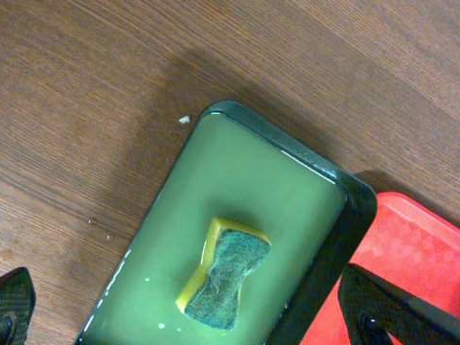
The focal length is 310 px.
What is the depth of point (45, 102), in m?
0.263
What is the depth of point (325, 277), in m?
0.297
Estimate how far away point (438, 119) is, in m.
0.330
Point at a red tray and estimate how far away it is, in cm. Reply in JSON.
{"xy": [419, 252], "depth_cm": 34.4}
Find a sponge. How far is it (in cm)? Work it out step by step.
Pixel: (238, 245)
Edges: (202, 322), (245, 226)
Apparent span = √((245 − 202)² + (322 − 226)²) = 105 px
Actual span ≈ 9.5 cm
Depth = focal length × actual span ÷ apparent span = 310 × 9.5 ÷ 105 = 28.0 cm
